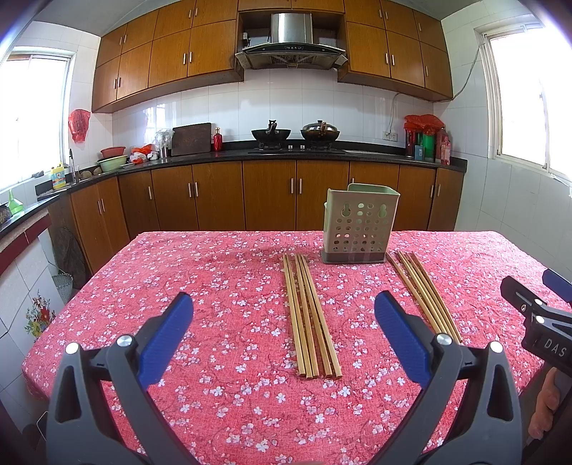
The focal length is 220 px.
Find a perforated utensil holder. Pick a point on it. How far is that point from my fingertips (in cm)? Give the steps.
Where the fingertips would meet: pixel (284, 291), depth ≈ 13.1 cm
Perforated utensil holder: pixel (360, 214), depth ≈ 36.8 cm
Ahead = object depth - fingertip depth = 36.8 - 13.1 = 23.7 cm
Right of the fingertips ≈ 13.3 cm
Down from the fingertips ≈ -6.9 cm
Straight-line distance = sqrt(ahead^2 + right^2 + down^2) = sqrt(23.7^2 + 13.3^2 + (-6.9)^2) = 28.0 cm
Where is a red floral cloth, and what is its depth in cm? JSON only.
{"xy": [231, 394], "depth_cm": 17.2}
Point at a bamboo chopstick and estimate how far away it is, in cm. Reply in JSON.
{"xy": [314, 294], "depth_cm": 31.9}
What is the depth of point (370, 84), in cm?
163.2
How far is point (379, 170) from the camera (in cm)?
147.7
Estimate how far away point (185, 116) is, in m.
1.80
